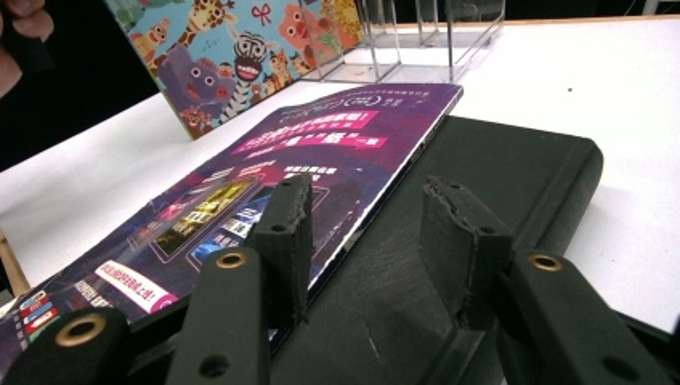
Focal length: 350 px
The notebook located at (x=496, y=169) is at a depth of 16.8 centimeters.
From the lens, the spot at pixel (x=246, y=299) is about 6.2 centimeters away.
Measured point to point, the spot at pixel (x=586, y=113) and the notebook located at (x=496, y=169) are 13.7 centimeters apart.
